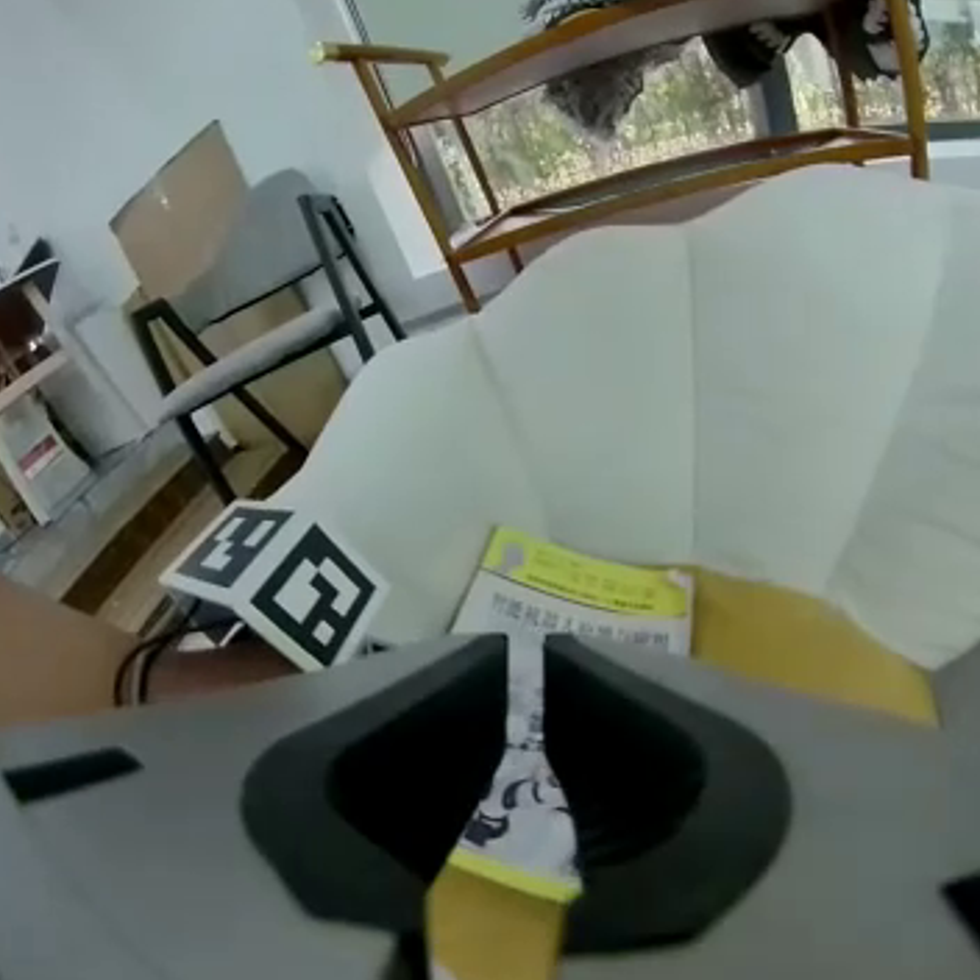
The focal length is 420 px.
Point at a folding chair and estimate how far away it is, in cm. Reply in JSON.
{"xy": [271, 246], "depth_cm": 87.0}
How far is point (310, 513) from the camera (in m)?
0.201
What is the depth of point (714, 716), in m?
0.061
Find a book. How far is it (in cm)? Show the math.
Location: (569, 594)
Endpoints: (471, 579), (692, 602)
Span in pixels = sqrt((692 - 471)^2 + (602 - 579)^2) = 222 px
Real span ≈ 19.0 cm
Distance = focal length * real span / span in pixels = 420 * 19.0 / 222 = 35.9 cm
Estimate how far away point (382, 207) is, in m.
0.874
